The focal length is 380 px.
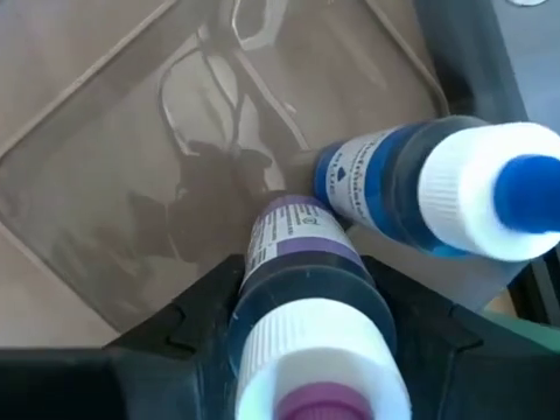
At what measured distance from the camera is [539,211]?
62 mm

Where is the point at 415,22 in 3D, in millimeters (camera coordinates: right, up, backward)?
(60, 83, -169)

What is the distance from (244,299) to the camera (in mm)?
76

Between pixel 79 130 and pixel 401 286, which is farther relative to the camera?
pixel 79 130

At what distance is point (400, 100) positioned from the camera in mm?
172

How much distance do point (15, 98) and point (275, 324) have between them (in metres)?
0.152

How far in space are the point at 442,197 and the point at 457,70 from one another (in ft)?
0.366

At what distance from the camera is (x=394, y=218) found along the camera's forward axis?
0.090 metres

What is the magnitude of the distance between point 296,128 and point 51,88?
10.3 cm

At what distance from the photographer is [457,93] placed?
165mm

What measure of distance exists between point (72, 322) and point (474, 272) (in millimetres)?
175

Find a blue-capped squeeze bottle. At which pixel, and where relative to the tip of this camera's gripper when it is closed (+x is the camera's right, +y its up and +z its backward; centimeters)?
(445, 191), offset (2.4, 2.1, 3.6)

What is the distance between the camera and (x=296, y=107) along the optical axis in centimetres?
16.6

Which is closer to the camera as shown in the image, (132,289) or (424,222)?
(424,222)

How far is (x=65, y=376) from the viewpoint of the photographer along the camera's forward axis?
3.4 cm

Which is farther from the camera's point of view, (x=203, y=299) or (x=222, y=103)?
(x=222, y=103)

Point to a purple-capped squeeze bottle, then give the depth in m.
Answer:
(303, 291), 0.072 m

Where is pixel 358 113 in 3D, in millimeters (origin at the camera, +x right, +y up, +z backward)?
(35, 43, -170)

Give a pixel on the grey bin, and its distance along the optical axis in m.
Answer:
(71,200), 0.156 m

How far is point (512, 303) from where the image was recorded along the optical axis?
182mm
